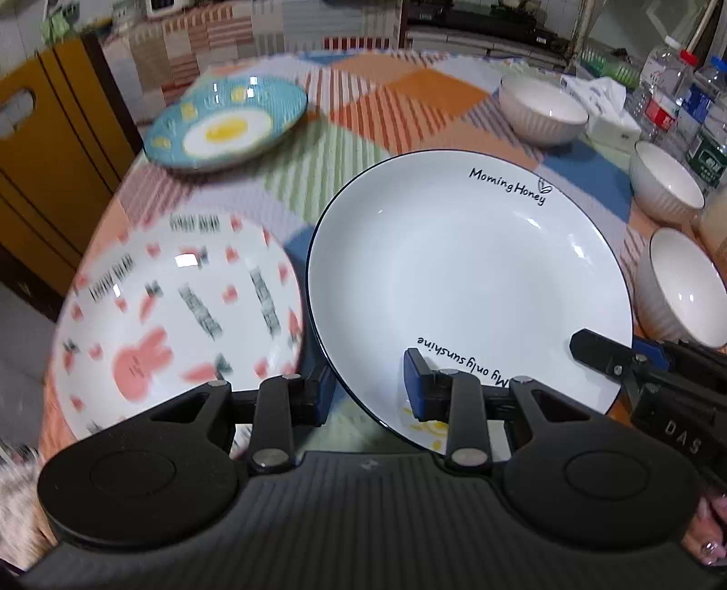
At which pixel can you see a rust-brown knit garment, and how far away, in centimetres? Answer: I can't answer that: there isn't a rust-brown knit garment in the photo.
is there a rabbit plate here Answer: Yes
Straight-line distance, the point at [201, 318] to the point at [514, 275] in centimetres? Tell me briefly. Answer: Estimated: 21.4 cm.
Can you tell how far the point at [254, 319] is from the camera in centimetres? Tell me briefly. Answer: 21.7 cm.
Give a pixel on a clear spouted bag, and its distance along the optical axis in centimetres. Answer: I don't see the clear spouted bag anywhere in the frame.
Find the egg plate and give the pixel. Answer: [227, 127]
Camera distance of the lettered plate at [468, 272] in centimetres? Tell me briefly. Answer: Maybe 20.3 cm.
